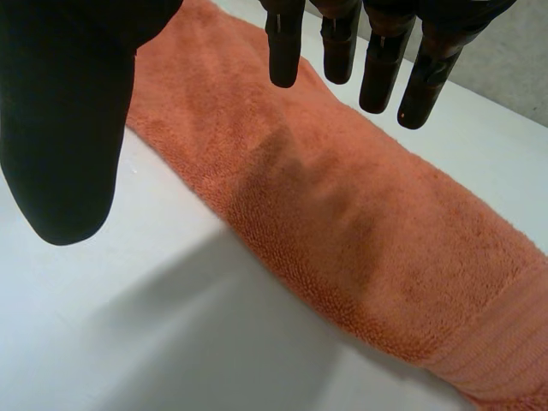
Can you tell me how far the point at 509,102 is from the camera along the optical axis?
0.59 meters

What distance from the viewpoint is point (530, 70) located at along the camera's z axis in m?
0.56

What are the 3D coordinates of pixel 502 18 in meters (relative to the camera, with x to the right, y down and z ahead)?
(0.381, -0.304, 0.551)

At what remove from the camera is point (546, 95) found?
561 mm

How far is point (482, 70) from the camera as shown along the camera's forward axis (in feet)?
1.95

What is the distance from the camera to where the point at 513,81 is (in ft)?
1.89

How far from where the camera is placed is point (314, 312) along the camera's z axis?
0.808 ft

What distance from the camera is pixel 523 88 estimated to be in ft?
1.88

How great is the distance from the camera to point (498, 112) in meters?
0.57

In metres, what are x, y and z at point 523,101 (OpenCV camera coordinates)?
(0.439, -0.176, 0.581)

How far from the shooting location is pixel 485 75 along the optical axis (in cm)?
59.6
